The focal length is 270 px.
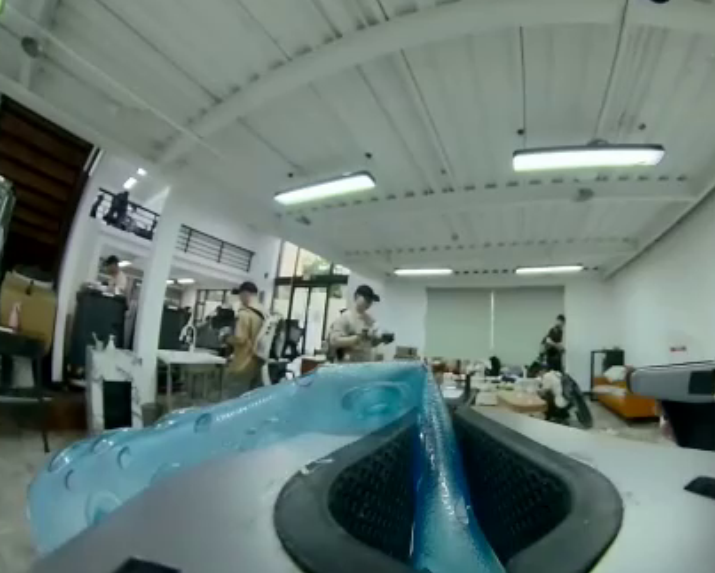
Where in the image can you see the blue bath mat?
(162, 465)

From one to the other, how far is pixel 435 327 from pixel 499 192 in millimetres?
3498

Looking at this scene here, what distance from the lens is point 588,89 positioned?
1111mm

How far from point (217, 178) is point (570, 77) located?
3732 millimetres

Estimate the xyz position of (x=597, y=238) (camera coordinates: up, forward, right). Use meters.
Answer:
(0.771, 3.144, 3.767)

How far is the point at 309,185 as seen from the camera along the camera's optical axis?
8.579ft

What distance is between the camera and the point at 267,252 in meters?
6.80

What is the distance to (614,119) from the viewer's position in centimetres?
121.0

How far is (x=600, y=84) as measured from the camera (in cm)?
102.8

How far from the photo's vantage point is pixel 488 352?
15.814 feet

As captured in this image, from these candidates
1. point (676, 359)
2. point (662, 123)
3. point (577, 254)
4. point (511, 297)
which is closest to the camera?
point (662, 123)

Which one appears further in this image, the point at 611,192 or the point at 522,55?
the point at 611,192

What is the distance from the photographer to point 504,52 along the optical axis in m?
1.13

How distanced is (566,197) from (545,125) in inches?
36.06

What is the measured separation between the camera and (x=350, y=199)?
133.56 inches

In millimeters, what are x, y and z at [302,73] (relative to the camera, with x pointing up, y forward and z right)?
(1317, 1464, -419)

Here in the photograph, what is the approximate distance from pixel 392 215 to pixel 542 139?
1.89 meters

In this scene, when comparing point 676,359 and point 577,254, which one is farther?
point 577,254
